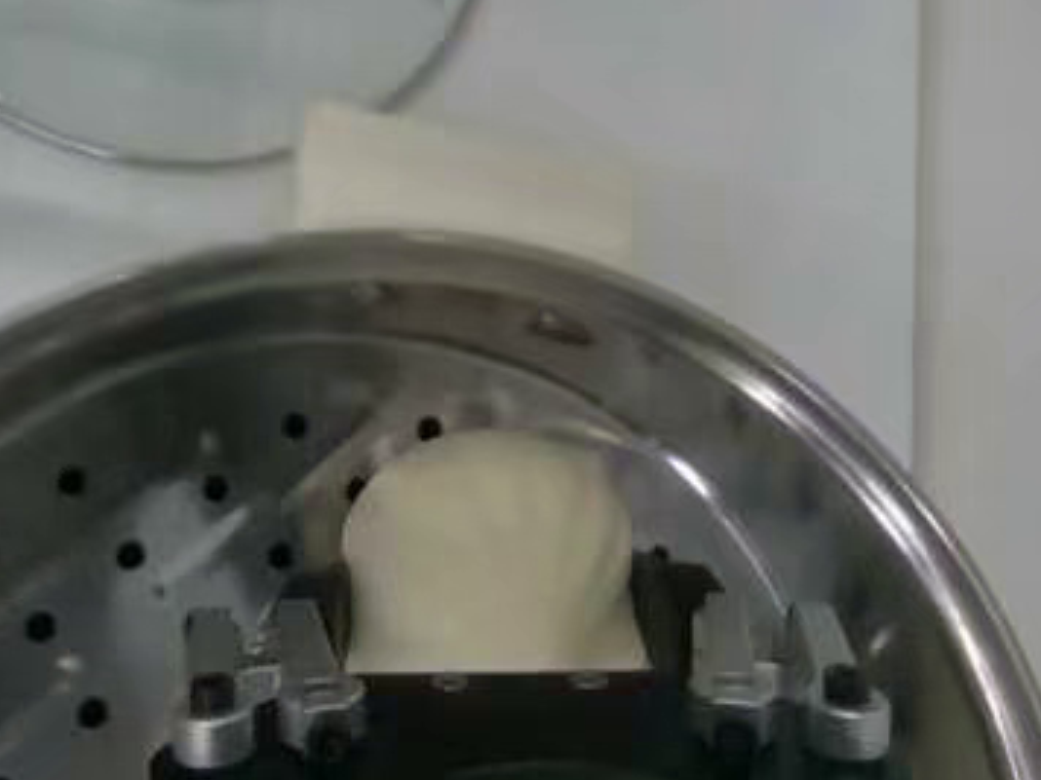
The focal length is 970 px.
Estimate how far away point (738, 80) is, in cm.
47.0
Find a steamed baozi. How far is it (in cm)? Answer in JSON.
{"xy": [483, 562], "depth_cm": 22.5}
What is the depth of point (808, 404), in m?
0.204
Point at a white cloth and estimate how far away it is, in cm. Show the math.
Pixel: (460, 182)
Opposite edges: (294, 163), (630, 205)
Size in the image = √((630 − 294)² + (205 − 163)²) = 339 px
Physical size ≈ 7.7 cm
Depth = focal length × physical size / size in the image = 970 × 7.7 / 339 = 22.0 cm
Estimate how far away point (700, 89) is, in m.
0.463
